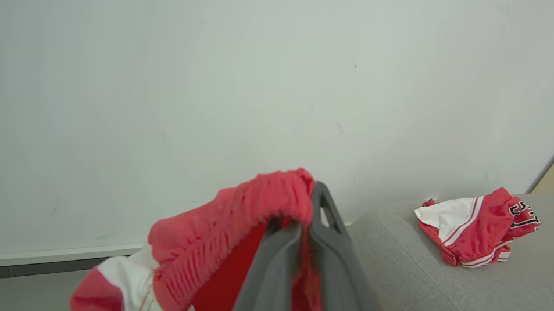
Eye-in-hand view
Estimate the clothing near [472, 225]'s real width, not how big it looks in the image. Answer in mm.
139mm.

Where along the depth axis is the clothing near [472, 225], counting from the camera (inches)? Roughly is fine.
22in.

